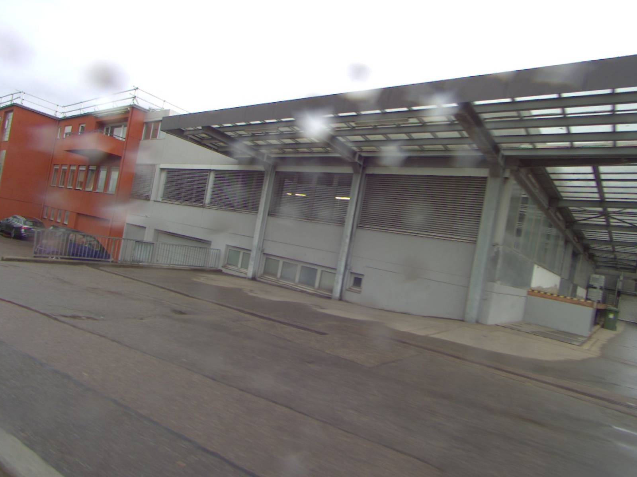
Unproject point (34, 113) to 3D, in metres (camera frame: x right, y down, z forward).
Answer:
(-22.48, -9.50, 30.84)

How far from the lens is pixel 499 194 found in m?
11.1

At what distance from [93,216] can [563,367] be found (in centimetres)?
2723

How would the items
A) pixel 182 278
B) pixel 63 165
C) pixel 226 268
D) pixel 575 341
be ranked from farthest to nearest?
1. pixel 63 165
2. pixel 226 268
3. pixel 182 278
4. pixel 575 341

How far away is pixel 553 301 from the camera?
14047 millimetres

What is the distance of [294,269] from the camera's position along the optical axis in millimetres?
15730

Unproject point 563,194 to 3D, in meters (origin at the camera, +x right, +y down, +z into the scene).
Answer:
(9.43, -1.61, 15.37)

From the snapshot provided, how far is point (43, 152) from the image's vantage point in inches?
1248

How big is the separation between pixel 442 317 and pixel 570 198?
801 cm

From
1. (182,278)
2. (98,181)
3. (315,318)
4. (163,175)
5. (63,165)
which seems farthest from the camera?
(63,165)

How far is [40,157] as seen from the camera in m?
31.5

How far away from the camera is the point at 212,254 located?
61.8 ft

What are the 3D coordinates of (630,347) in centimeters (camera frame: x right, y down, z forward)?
(992, 335, 1264)

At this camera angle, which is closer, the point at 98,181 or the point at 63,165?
the point at 98,181

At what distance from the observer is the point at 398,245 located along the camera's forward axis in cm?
1291

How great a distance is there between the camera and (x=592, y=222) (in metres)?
19.1

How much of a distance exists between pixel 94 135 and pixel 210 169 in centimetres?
1349

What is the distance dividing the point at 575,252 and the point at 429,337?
24.5 meters

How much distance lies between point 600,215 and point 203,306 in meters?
17.6

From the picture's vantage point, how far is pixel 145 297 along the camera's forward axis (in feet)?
28.1

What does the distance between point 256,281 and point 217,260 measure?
307 centimetres

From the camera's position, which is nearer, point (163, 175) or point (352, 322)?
point (352, 322)
